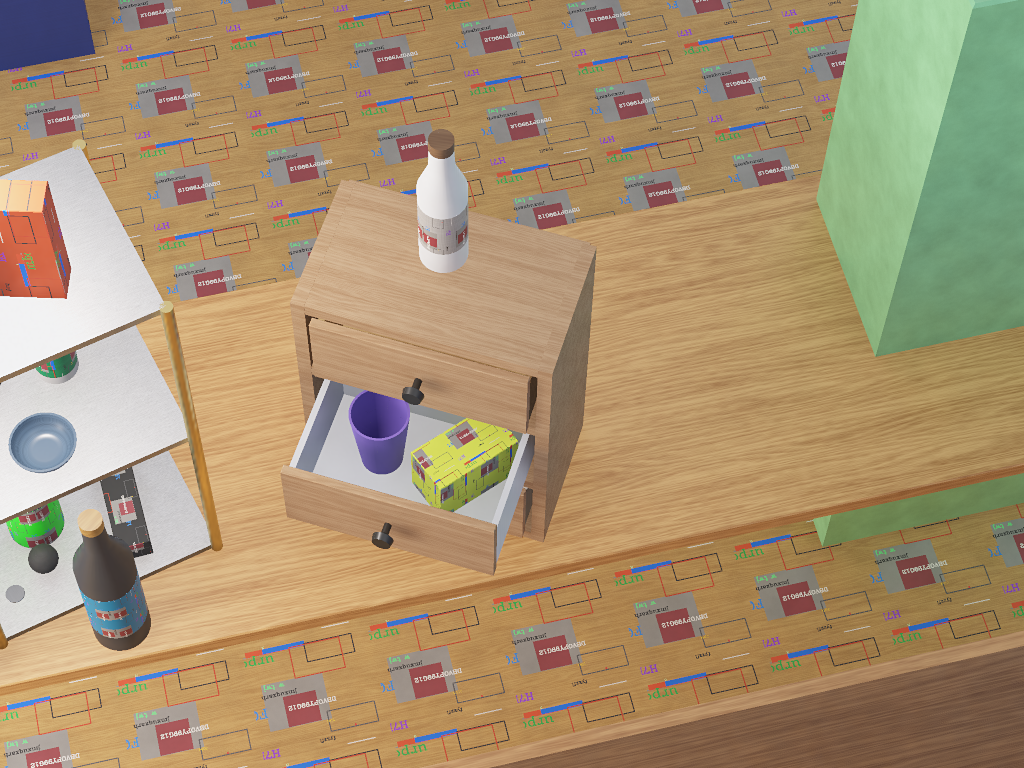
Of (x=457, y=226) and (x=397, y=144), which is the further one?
(x=397, y=144)

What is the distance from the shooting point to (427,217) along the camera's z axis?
2.796 m

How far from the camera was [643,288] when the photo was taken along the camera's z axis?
3.408 meters

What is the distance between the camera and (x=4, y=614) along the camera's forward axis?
10.267ft

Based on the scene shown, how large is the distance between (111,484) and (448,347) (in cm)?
60.1

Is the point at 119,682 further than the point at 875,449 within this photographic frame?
Yes

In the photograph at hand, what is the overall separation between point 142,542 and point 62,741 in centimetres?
68.1

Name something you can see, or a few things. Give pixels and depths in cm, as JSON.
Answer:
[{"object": "cup", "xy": [379, 430], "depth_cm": 307.5}, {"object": "coin", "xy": [15, 593], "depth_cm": 314.3}]

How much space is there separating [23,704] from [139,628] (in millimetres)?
717

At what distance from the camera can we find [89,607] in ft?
9.911

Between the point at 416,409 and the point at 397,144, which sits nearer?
the point at 416,409

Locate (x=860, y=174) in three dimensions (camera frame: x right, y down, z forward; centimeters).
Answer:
(47.3, -28.4, 324.8)

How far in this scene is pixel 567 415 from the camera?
10.113ft

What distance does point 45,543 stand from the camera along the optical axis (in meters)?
3.169

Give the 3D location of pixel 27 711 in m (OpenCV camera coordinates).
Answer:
(-0.753, 0.509, 3.718)

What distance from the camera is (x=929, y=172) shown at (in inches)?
116.99

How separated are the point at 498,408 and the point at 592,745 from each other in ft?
1.418

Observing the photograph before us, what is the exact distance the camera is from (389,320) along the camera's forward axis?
2.854 metres
